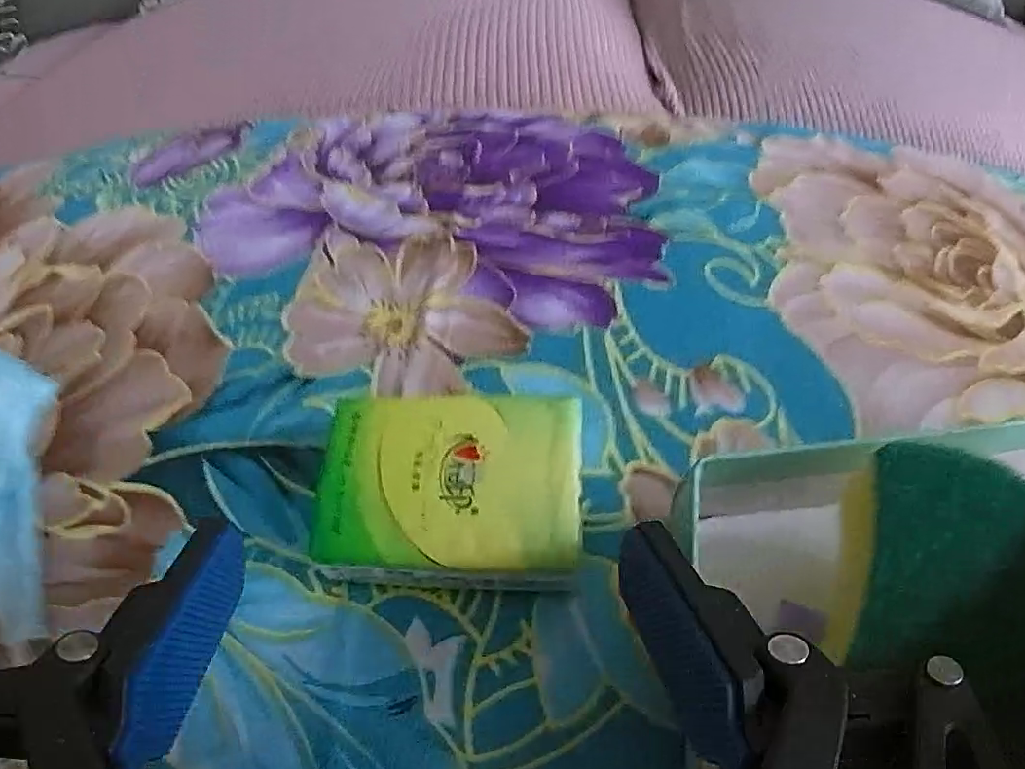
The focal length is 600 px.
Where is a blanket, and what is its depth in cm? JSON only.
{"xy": [385, 759], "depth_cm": 11.6}
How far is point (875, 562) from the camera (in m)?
0.084
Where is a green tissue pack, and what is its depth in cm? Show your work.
Location: (434, 492)
Edge pixels: (319, 487), (578, 493)
Size in the image = sqrt((578 - 319)^2 + (493 - 487)^2) = 259 px
True size: about 6.1 cm
Depth = focal length * true size / size in the image = 600 * 6.1 / 259 = 14.1 cm
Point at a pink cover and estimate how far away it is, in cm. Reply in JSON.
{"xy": [818, 52], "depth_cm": 32.1}
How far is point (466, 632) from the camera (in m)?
0.134
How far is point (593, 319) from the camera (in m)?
0.187
